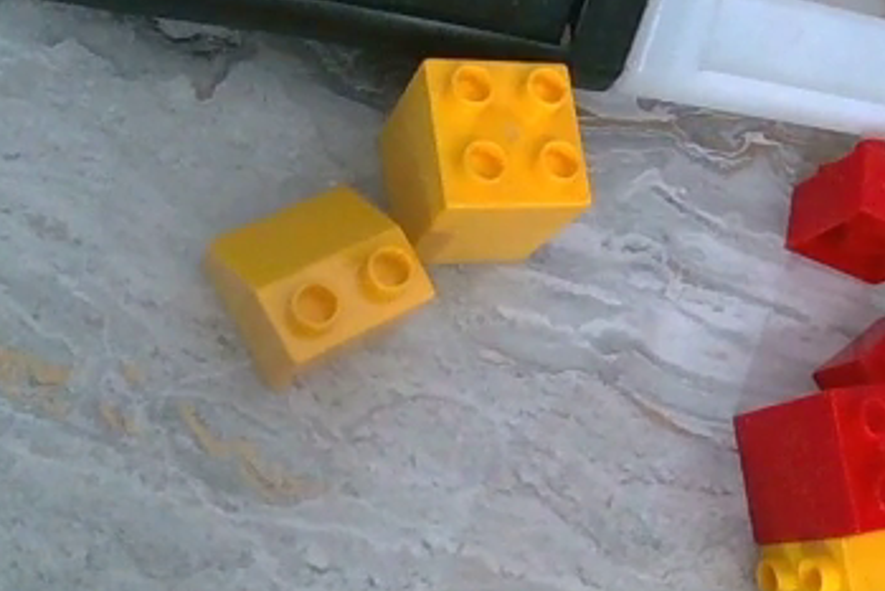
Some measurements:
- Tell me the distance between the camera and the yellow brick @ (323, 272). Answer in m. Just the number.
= 0.188
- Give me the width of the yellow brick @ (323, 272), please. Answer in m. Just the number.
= 0.037
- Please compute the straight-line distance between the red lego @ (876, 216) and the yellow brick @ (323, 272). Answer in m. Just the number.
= 0.137
